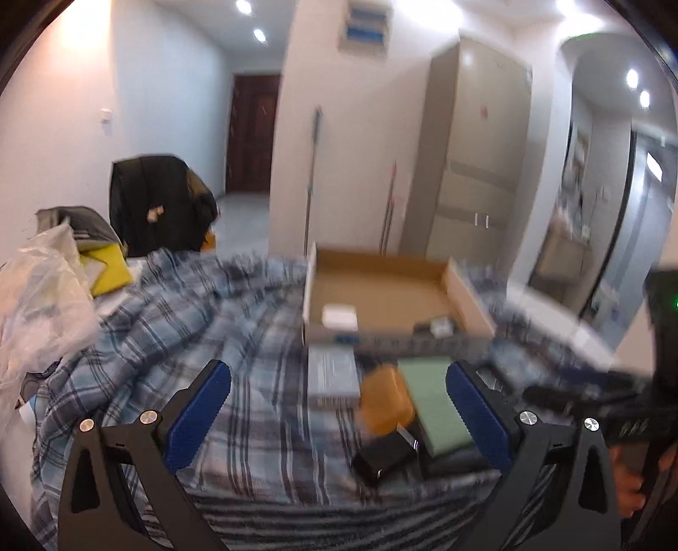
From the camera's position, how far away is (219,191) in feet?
12.349

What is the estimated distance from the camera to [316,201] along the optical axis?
1678 millimetres

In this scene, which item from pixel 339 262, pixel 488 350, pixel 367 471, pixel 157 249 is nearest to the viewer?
pixel 367 471

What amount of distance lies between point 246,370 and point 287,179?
158.1 centimetres

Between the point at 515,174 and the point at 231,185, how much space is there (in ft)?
13.629

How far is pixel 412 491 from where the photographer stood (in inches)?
5.69

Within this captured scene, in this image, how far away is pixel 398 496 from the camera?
141 mm

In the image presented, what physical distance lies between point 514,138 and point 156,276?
166.9cm

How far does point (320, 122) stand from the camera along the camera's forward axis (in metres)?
1.422

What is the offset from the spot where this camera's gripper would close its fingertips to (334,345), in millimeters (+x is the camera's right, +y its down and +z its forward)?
(-4, 30, 149)

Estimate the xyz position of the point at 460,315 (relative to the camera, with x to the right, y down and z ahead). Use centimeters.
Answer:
(18.9, 4.6, 37.2)

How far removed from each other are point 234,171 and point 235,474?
457.7 cm

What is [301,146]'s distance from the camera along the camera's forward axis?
1.495 m

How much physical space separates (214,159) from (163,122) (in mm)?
1582

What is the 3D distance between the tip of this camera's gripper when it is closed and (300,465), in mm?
109

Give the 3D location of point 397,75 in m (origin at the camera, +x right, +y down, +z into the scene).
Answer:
(0.387, -1.387, 1.263)

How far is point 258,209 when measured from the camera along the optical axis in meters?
3.375

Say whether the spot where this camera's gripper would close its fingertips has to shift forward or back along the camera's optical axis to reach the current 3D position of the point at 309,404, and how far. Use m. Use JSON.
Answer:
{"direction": "forward", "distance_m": 0.086}

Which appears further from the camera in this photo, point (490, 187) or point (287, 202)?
point (287, 202)

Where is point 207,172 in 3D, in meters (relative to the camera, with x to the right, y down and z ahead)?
(-1.881, -1.627, 3.120)

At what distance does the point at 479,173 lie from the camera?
1.167m

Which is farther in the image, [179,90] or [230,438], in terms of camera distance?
[179,90]

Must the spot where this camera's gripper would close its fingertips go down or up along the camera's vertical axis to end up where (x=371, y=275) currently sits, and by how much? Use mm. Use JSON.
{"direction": "up", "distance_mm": 53}

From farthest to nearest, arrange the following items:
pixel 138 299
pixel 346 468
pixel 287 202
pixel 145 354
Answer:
pixel 287 202, pixel 138 299, pixel 145 354, pixel 346 468

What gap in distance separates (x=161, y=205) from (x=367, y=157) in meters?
1.285

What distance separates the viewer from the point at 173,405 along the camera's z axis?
0.066 metres

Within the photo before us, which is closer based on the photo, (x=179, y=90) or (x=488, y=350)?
(x=488, y=350)
